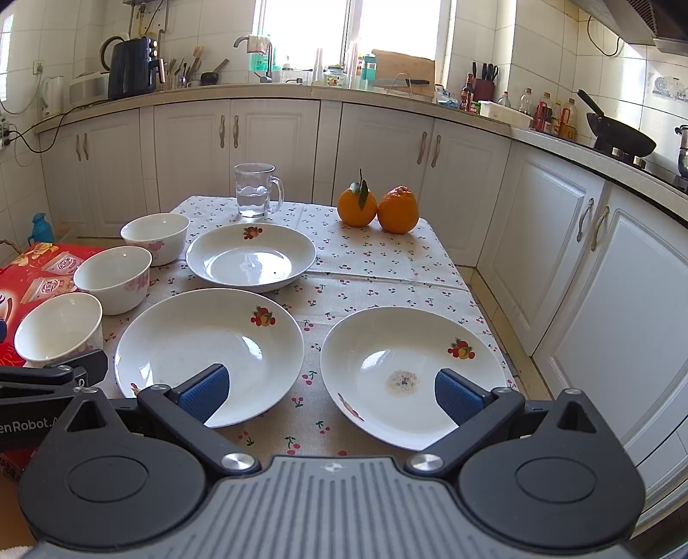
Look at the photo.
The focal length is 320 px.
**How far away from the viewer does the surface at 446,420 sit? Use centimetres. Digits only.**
25.9

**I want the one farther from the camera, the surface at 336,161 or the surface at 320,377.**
surface at 336,161

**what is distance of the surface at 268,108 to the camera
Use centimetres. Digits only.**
110.7

